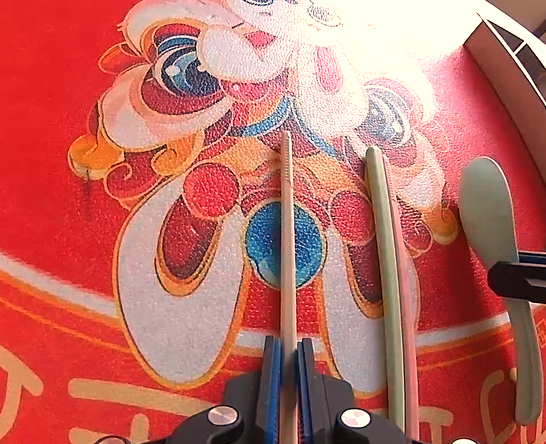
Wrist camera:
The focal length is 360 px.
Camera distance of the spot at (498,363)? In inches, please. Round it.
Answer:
About 6 inches
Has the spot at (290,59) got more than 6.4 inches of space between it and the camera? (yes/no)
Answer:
Yes
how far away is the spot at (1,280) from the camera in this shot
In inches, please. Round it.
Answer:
About 4 inches
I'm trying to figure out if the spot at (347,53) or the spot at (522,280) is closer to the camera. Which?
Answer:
The spot at (522,280)
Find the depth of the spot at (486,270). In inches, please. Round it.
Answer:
About 7 inches
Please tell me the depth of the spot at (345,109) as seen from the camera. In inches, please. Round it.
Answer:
About 8 inches
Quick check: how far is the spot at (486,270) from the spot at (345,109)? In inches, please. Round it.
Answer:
About 5 inches
